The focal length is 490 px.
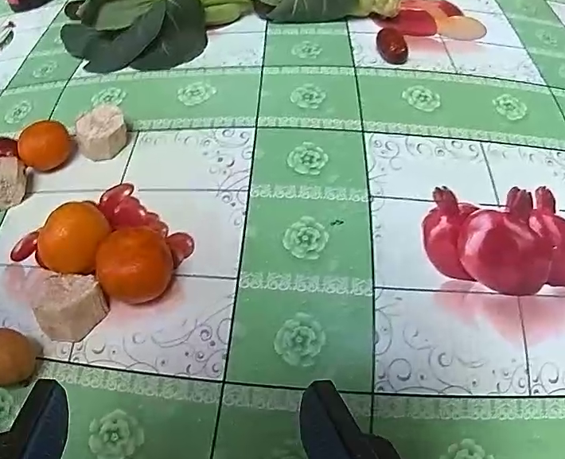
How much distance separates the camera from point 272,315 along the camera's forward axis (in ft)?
0.658

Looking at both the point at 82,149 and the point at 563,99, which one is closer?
the point at 82,149

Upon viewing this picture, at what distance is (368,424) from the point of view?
172 millimetres

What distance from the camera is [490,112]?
27.4 cm

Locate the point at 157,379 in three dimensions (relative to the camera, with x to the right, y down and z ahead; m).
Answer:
(-0.049, 0.060, 0.185)

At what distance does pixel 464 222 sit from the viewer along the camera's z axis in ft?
0.742

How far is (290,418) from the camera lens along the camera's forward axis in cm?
17.5

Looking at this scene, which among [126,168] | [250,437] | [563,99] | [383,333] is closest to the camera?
[250,437]

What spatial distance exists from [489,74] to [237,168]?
0.607 ft

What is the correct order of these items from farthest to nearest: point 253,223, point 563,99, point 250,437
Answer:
point 563,99
point 253,223
point 250,437

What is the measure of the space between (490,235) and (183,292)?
5.76 inches

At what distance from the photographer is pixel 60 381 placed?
184 millimetres

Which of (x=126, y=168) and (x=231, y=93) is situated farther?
(x=231, y=93)

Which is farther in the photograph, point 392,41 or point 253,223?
point 392,41

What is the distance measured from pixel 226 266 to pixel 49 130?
0.130 meters

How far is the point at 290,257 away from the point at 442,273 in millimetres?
69

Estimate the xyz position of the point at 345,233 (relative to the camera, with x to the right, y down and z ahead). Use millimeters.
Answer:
(29, 2, 224)

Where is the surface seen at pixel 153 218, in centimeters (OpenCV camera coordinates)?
(-6.2, -0.6, 23.3)

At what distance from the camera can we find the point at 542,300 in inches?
7.88

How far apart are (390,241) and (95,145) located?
0.161 meters

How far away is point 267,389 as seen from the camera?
0.182m

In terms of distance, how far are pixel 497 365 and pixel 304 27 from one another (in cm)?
25.8

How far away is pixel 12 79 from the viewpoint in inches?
12.94
